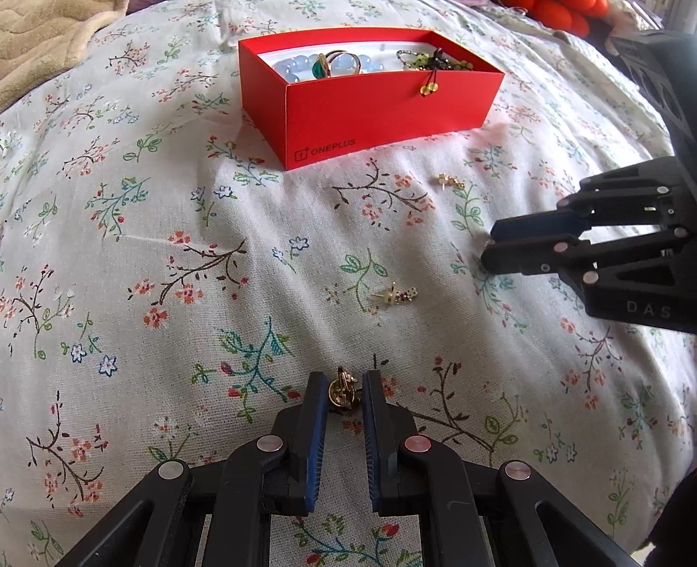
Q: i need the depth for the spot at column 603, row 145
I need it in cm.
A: 26.1
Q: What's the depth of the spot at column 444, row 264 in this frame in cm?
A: 15.2
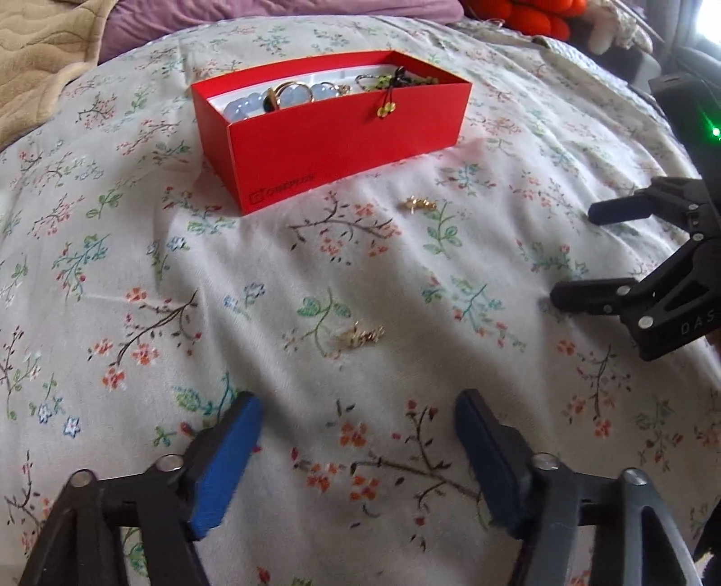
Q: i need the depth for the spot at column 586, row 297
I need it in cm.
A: 14.3
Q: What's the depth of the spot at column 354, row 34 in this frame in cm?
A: 34.8
